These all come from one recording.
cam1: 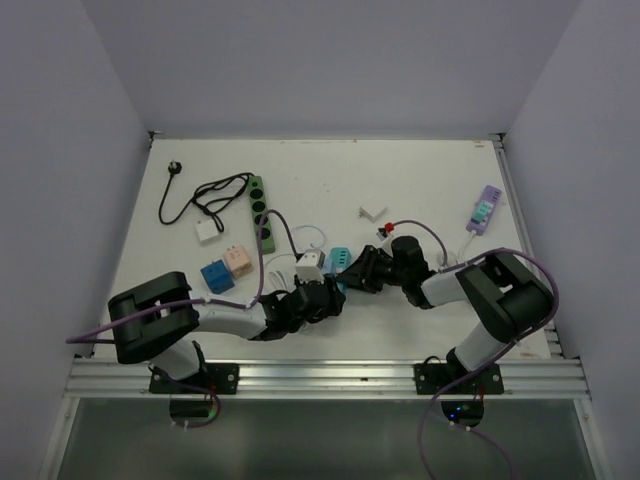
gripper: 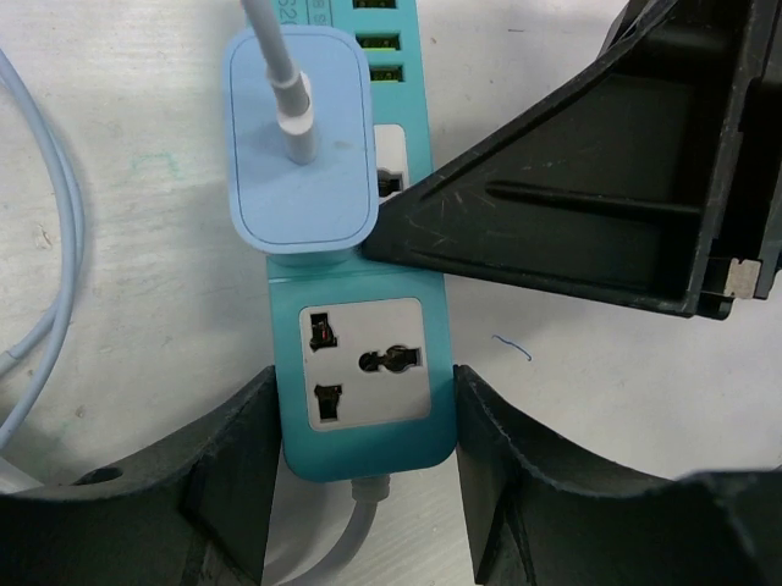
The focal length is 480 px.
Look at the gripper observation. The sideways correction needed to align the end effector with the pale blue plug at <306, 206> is 0.011 m to the left.
